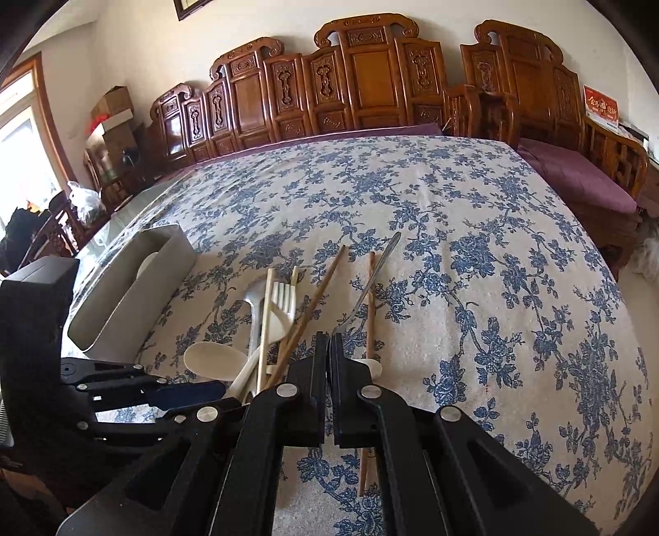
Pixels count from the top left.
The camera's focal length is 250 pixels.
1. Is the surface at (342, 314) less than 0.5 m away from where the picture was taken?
Yes
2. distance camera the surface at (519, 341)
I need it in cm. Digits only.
14.9
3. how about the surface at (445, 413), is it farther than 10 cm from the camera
No
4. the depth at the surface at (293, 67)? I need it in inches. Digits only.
38.7
